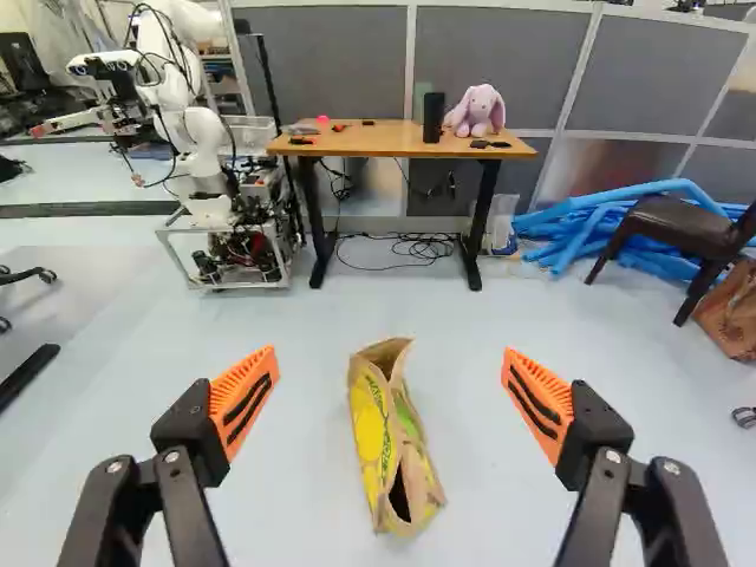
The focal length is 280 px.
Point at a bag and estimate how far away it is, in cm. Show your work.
Location: (372, 430)
Edges: (356, 446), (423, 432)
Apparent span = sqrt((423 - 356)^2 + (446 - 432)^2) = 68 px
Physical span: about 21.3 cm
Distance from the camera = focal length * physical span / apparent span = 280 * 21.3 / 68 = 87.7 cm
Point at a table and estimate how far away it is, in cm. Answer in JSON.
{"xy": [385, 143], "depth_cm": 117.0}
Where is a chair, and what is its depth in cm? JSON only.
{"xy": [682, 230], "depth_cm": 121.9}
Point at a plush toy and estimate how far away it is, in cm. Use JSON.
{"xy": [477, 113], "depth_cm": 120.3}
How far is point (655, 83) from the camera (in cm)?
136.8
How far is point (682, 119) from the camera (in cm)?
147.4
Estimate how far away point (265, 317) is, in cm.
137.8
